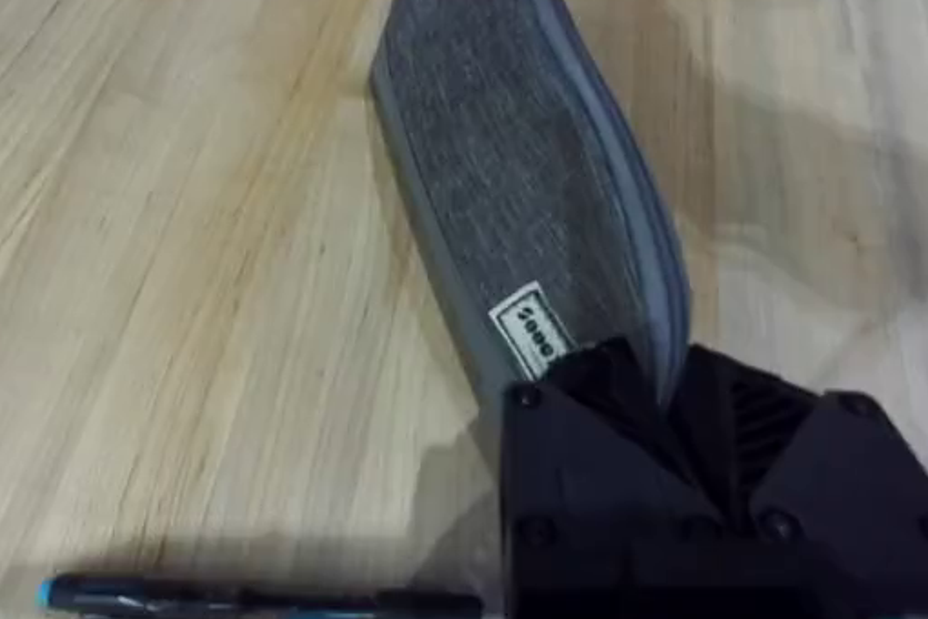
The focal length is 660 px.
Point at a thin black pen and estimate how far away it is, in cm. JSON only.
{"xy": [259, 598], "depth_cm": 20.2}
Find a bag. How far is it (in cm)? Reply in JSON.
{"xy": [521, 192], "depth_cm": 21.4}
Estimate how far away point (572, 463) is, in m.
0.120
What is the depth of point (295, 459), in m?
0.228
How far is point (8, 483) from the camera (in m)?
0.207
